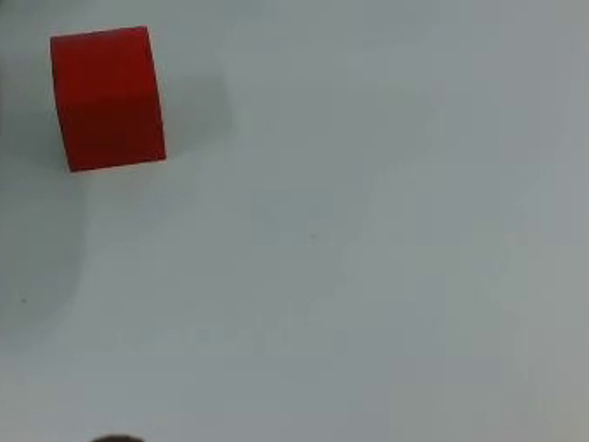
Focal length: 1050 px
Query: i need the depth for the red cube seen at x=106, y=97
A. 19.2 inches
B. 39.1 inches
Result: A
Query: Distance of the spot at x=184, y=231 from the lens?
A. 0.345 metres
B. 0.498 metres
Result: B
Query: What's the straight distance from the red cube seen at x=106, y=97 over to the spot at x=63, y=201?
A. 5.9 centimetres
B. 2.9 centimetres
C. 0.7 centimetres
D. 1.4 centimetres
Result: A
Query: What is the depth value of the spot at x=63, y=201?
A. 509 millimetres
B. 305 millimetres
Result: A
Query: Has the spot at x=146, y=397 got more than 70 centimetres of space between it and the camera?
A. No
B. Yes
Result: A
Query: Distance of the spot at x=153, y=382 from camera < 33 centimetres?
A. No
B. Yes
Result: A
